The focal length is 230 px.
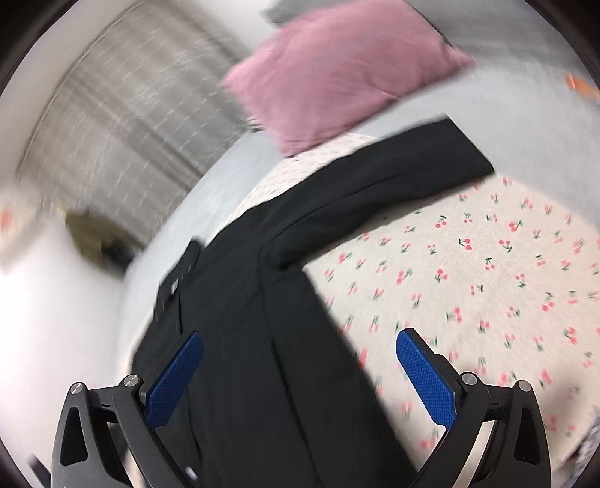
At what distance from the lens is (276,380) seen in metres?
0.231

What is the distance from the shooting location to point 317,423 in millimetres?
179

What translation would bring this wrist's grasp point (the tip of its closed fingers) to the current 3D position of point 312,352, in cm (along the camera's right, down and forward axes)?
(1.0, 5.6, 9.4)

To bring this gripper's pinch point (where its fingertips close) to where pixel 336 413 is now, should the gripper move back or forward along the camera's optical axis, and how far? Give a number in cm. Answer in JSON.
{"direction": "forward", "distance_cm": 4.7}

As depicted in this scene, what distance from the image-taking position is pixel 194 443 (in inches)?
9.52

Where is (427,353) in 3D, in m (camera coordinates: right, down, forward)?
(0.054, 0.039, 0.083)

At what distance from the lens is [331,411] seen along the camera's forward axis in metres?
0.179

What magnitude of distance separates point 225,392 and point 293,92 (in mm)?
619

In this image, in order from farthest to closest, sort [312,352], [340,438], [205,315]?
[205,315] > [312,352] > [340,438]

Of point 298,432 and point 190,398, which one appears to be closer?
point 298,432

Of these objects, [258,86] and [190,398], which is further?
[258,86]

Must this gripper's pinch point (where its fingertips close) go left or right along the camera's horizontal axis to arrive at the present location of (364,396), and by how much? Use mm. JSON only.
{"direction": "right", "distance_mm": 53}

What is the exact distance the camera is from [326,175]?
0.355 metres

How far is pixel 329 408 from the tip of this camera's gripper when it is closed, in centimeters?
11.4

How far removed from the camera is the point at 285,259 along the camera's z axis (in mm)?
310

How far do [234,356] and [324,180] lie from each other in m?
0.292

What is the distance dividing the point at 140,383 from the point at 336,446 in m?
0.178

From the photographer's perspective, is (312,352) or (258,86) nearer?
(312,352)

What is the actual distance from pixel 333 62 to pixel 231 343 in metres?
0.596

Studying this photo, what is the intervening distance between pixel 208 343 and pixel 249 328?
0.095 meters

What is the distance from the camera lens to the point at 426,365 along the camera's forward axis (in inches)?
3.06

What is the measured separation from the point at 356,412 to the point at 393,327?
84 millimetres

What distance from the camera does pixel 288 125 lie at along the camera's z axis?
507mm

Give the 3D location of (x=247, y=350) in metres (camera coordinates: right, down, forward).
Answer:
(-0.068, 0.113, 0.277)

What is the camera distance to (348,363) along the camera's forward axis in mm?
196

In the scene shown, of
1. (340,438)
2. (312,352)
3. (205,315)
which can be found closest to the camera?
(340,438)

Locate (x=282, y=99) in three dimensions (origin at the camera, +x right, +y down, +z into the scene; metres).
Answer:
(-0.047, -0.400, 0.475)
